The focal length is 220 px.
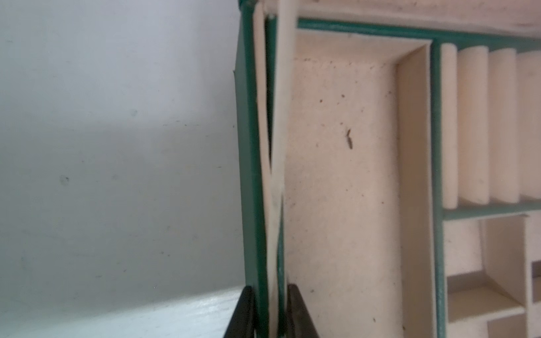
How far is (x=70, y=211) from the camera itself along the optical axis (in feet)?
0.362

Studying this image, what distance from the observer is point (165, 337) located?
0.391 feet

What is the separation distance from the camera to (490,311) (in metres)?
0.094

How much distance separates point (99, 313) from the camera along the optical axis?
0.371 feet

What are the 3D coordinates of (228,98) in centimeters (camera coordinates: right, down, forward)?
(-2.3, -3.7, 12.4)

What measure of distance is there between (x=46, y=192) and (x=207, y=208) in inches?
2.98

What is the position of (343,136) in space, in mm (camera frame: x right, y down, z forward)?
(30, -13, 90)

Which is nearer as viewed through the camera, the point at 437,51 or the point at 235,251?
the point at 437,51

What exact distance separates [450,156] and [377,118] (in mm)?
30

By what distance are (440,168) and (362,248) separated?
0.042 metres

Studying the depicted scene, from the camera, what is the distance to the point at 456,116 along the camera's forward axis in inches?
3.36

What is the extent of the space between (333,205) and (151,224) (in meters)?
0.093

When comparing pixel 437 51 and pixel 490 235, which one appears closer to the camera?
pixel 437 51

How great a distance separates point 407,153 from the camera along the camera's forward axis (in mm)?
90

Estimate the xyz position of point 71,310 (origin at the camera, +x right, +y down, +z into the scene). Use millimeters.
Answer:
(-98, 66, 111)

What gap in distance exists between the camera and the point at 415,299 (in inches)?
3.68

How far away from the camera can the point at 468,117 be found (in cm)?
8.6

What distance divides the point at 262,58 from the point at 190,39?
74mm

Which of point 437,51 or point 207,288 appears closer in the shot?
point 437,51

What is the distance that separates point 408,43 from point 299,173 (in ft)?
0.191

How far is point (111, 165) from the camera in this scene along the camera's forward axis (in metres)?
0.114
